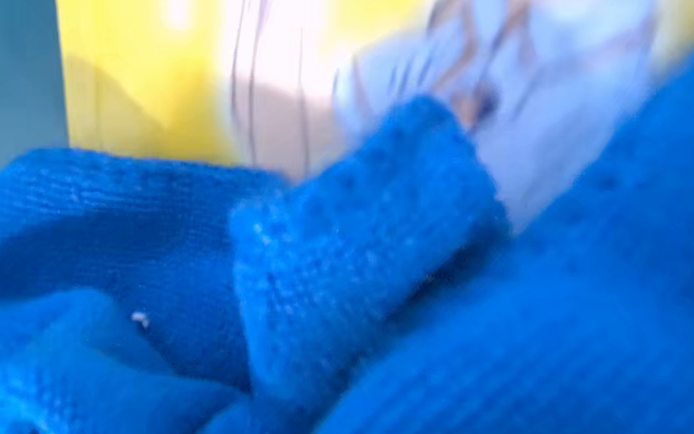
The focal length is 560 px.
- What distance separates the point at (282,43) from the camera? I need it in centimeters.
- 9 centimeters
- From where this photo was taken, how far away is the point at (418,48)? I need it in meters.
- 0.08 meters
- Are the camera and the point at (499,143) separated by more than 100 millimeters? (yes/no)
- no
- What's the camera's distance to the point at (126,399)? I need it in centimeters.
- 7 centimeters
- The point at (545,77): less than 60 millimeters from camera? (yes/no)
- no
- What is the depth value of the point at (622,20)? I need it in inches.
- 3 inches
